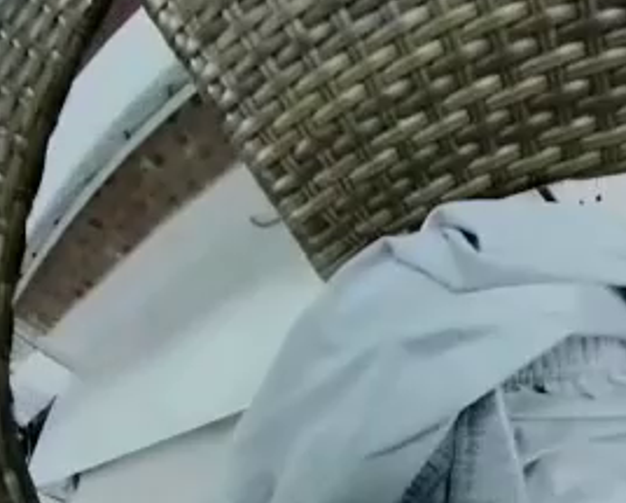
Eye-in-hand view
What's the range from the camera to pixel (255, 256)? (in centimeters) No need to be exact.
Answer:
roughly 93 centimetres
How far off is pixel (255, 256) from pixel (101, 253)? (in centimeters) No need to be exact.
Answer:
roughly 72 centimetres
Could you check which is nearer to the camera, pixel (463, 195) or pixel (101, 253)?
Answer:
pixel (463, 195)
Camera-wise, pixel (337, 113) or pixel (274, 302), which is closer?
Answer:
pixel (337, 113)
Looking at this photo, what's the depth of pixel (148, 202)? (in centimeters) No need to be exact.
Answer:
roughly 117 centimetres
